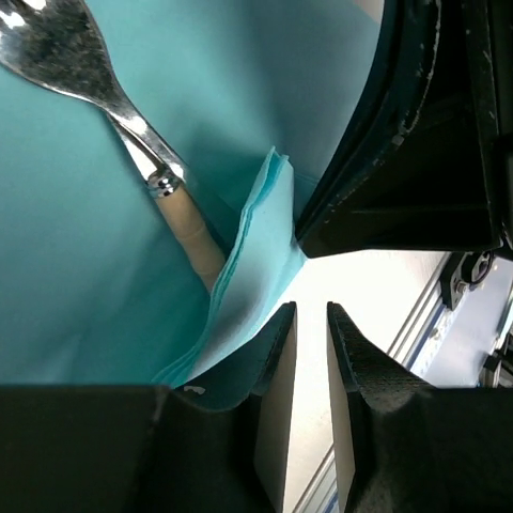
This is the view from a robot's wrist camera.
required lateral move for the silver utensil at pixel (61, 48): left
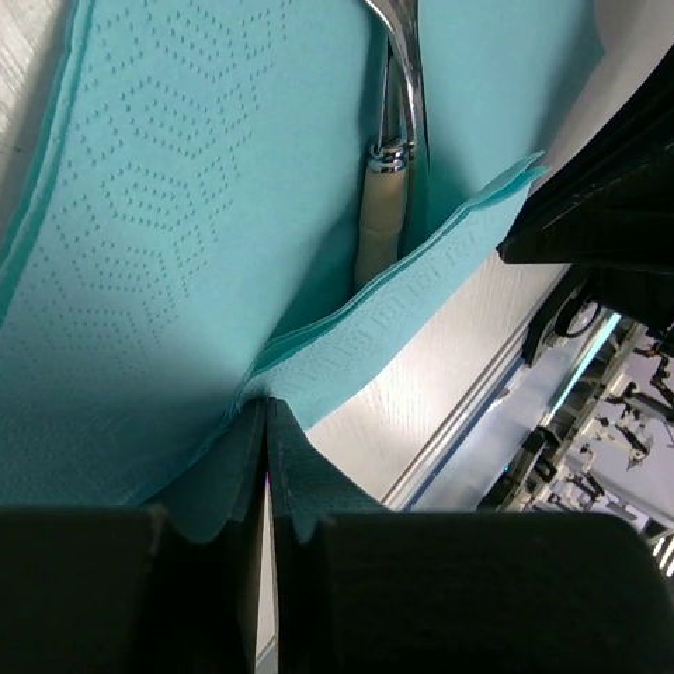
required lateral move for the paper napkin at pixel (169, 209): left
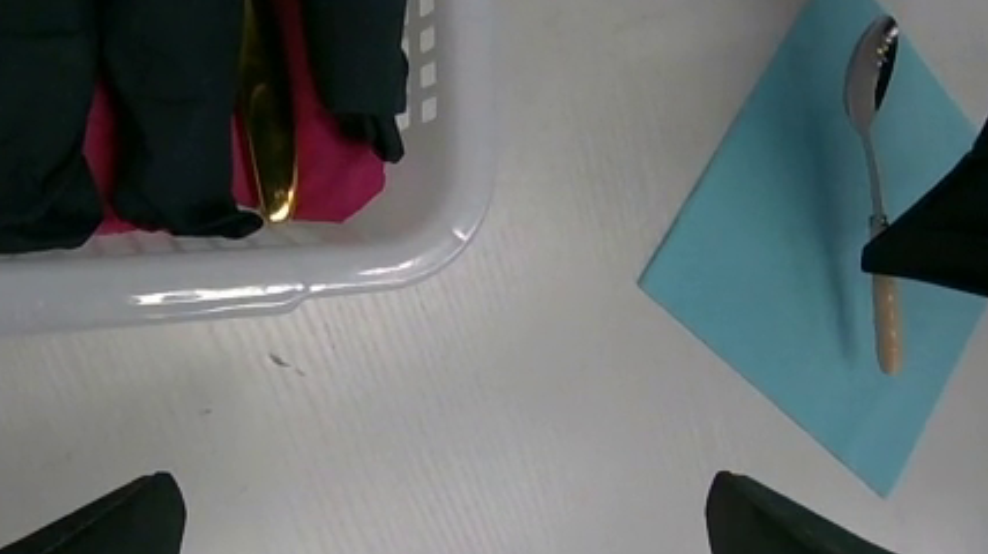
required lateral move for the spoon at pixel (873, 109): right
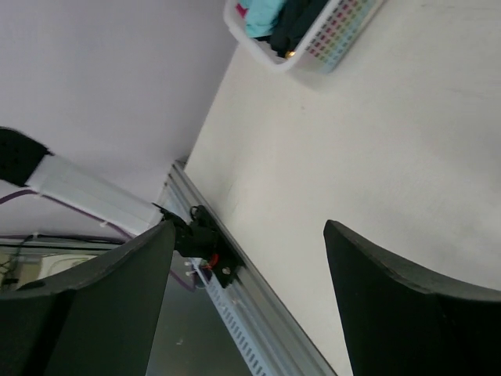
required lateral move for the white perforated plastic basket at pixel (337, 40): right
